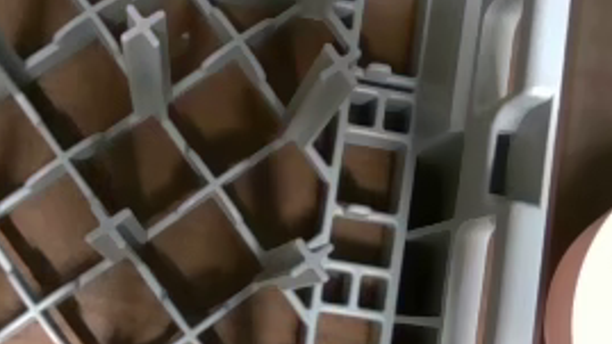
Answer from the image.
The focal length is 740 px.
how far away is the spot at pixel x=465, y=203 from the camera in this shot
23.3 cm

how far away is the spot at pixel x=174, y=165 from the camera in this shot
27.8 cm

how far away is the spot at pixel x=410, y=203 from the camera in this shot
28.0 cm

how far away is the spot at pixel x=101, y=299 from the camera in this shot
26.6 cm

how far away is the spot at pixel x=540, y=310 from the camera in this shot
29.5 cm

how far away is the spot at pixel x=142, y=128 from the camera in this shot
27.8 cm

